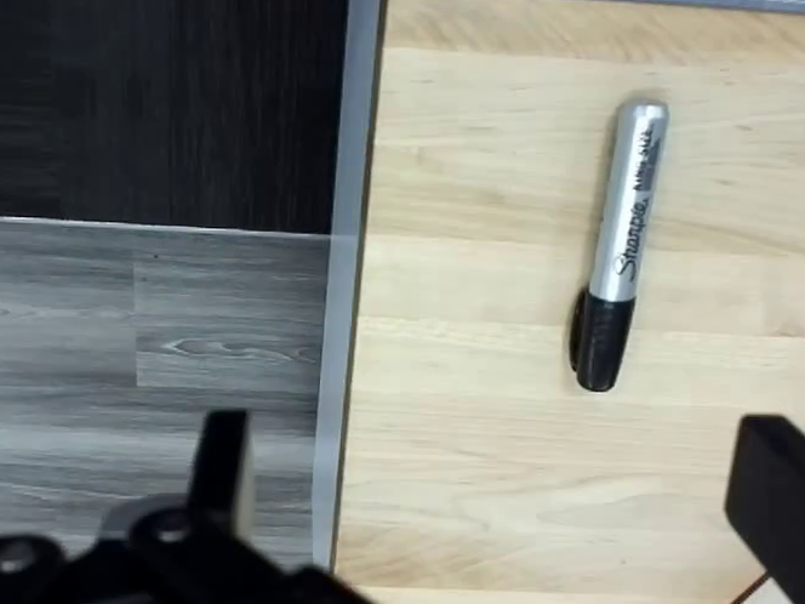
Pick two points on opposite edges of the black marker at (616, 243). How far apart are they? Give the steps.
True span ≈ 13.7 cm
Edges: (587, 390), (645, 99)
Span in pixels = √((645 - 587)² + (390 - 99)²) = 297 px
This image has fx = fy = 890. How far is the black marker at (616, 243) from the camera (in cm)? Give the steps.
Distance = focal length × true span / span in pixels = 890 × 13.7 / 297 = 41.1 cm
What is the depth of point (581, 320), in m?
0.433
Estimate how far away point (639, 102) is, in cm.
38.4
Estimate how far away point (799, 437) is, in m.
0.145
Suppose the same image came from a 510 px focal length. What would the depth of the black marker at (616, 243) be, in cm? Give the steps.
Distance = focal length × true span / span in pixels = 510 × 13.7 / 297 = 23.5 cm
